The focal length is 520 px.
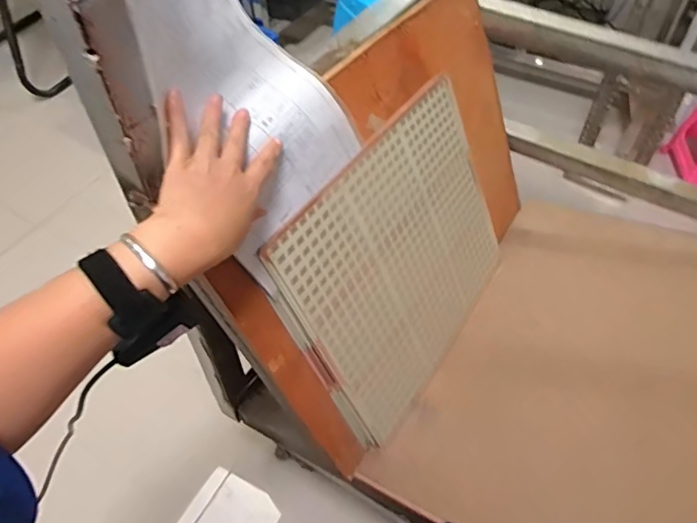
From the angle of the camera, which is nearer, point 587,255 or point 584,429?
point 584,429

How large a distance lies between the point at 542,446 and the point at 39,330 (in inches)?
22.64

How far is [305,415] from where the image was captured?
2.056 ft

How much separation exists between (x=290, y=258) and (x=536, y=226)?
58.7cm

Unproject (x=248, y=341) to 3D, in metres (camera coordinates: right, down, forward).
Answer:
(-0.105, 0.085, 0.567)

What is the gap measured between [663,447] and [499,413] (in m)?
0.199

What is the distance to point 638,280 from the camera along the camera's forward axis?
82.6cm

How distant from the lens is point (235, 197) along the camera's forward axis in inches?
17.41

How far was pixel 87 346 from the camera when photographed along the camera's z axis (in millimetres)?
378

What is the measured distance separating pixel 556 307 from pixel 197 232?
616mm

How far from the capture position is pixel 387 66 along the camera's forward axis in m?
0.672

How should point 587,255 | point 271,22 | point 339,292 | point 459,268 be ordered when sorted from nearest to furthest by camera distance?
point 339,292
point 459,268
point 587,255
point 271,22

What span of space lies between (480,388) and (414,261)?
0.683 feet

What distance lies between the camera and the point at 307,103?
0.565 metres

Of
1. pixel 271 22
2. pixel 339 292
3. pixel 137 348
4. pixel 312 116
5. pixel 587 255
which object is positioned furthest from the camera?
pixel 271 22

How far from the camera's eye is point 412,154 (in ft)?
2.295

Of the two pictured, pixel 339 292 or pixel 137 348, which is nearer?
pixel 137 348

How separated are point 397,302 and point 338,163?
0.207 m

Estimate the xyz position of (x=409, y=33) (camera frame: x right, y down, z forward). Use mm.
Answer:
(81, -301, 686)

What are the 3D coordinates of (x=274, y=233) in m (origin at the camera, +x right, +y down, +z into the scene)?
(-0.075, -0.029, 0.545)

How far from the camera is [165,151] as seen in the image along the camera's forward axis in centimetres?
44.0

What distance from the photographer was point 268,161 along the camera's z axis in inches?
19.71
